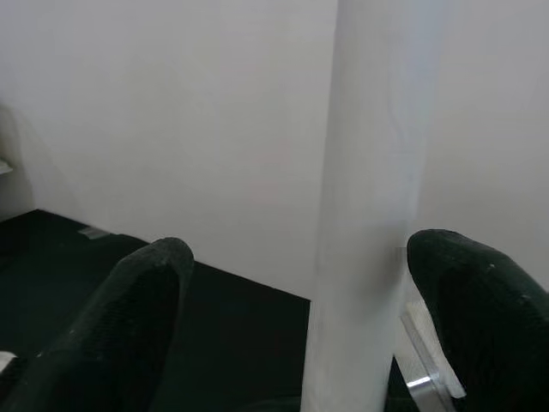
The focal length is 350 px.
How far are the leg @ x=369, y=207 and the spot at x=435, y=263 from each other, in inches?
0.8 in
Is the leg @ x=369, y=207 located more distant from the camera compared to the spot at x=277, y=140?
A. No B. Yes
A.
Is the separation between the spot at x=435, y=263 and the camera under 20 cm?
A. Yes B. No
A.
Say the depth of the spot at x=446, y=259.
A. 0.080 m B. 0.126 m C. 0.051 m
A.
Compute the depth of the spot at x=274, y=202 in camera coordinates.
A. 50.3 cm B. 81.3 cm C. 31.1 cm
A.
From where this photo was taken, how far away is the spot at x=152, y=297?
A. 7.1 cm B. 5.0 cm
A.
